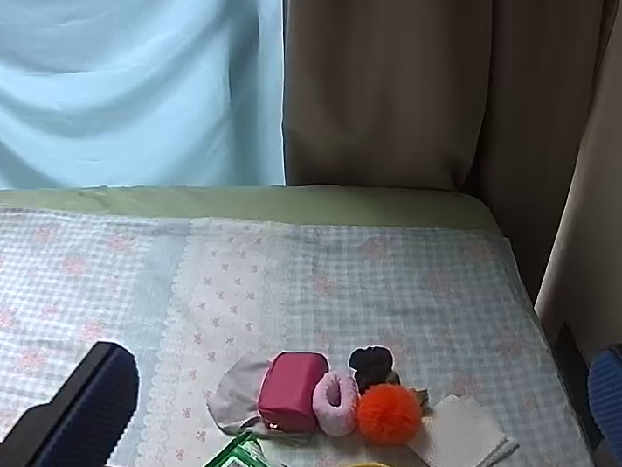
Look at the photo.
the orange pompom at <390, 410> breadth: 7.2cm
